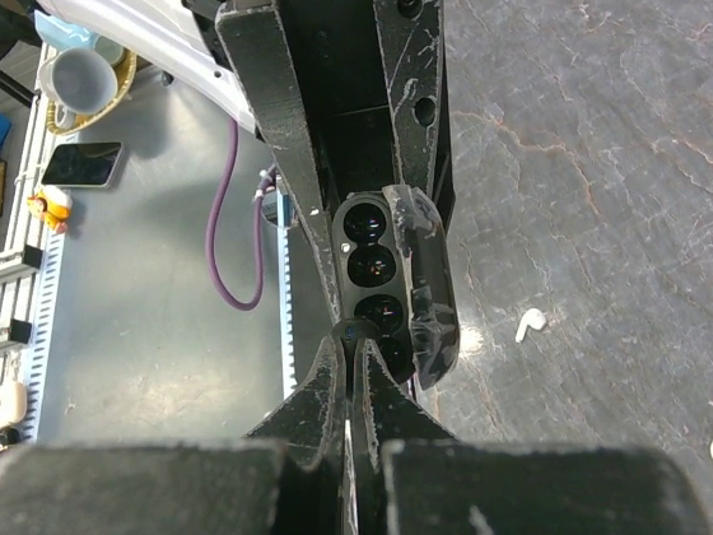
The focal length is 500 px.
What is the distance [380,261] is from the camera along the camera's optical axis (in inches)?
6.95

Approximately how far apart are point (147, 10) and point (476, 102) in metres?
0.314

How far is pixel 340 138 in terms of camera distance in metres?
0.203

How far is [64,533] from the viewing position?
0.030 meters

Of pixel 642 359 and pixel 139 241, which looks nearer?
pixel 642 359

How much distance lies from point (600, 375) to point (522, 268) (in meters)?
0.109

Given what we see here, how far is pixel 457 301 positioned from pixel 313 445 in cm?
38.8

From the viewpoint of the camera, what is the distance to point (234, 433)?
48.7 centimetres

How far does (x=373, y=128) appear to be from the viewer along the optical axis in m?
0.200

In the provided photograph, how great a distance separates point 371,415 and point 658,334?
1.223ft

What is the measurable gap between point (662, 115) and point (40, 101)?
90.6cm

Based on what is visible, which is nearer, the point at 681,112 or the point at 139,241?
the point at 681,112

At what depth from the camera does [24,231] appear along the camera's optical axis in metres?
0.724

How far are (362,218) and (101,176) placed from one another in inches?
25.01

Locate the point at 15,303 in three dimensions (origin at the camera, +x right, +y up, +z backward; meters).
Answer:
(-0.471, -0.050, -0.683)

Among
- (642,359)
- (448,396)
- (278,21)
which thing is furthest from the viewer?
(448,396)

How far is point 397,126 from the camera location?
0.557 ft

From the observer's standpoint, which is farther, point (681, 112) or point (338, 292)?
point (681, 112)

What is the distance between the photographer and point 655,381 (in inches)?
14.56

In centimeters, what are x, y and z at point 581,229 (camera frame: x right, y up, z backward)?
(19.5, 3.3, -43.0)

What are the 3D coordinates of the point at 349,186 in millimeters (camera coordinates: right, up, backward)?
(-3, 35, -216)

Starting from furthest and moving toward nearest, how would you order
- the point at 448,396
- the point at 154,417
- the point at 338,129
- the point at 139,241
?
1. the point at 139,241
2. the point at 154,417
3. the point at 448,396
4. the point at 338,129

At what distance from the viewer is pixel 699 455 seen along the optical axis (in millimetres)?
344
